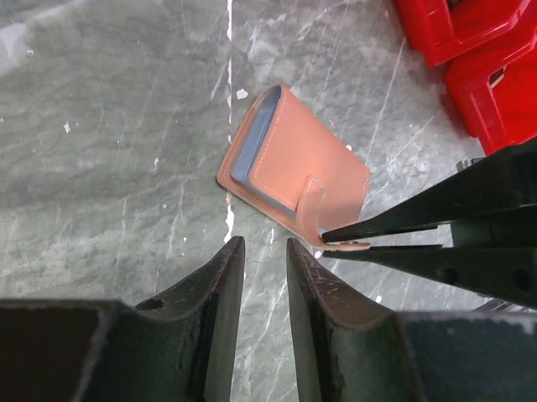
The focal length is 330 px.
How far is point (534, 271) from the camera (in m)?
0.109
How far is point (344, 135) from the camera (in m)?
0.280
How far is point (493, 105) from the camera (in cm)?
34.7
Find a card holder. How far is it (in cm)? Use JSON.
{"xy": [286, 165], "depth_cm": 20.7}
